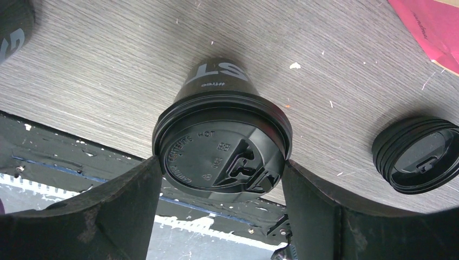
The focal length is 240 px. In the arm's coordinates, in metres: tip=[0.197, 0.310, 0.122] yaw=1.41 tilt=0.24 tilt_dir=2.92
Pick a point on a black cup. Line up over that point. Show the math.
Black cup: pixel (222, 132)
Where the gripper would land: (221, 161)
Gap right in the image ≈ 0.001 m
Gap up in the image ≈ 0.027 m
Image right, in the arm's axes = (cos(yaw), sin(yaw)) = (cos(1.41), sin(1.41)) = (0.160, 0.987)
Image up, in the arm's axes = (-sin(yaw), cos(yaw)) = (-0.987, 0.160)
Move = gap right × image right + gap up × image up = 0.001 × (0.160, 0.987) + 0.027 × (-0.987, 0.160) = (-0.026, 0.005) m
Goal = tip + move = (0.197, 0.310) + (-0.026, 0.005) = (0.171, 0.315) m
Distance to move = √((-0.026)² + 0.005²) = 0.026 m
Lined up to begin with (within 0.02 m)? 0.026 ≥ 0.02, so no
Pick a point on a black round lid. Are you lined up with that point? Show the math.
Black round lid: pixel (415, 149)
Where the gripper would land: (221, 161)
Gap right in the image ≈ 0.217 m
Gap up in the image ≈ -0.065 m, ignoring height (the point only appears above the landing spot because of the viewpoint)
Image right, in the arm's axes = (cos(yaw), sin(yaw)) = (cos(1.41), sin(1.41)) = (0.160, 0.987)
Image up, in the arm's axes = (-sin(yaw), cos(yaw)) = (-0.987, 0.160)
Move = gap right × image right + gap up × image up = 0.217 × (0.160, 0.987) + (-0.065) × (-0.987, 0.160) = (0.099, 0.204) m
Goal = tip + move = (0.197, 0.310) + (0.099, 0.204) = (0.296, 0.514) m
Distance to move = √(0.099² + 0.204²) = 0.227 m
Lined up (within 0.02 m)? 0.227 ≥ 0.02, so no
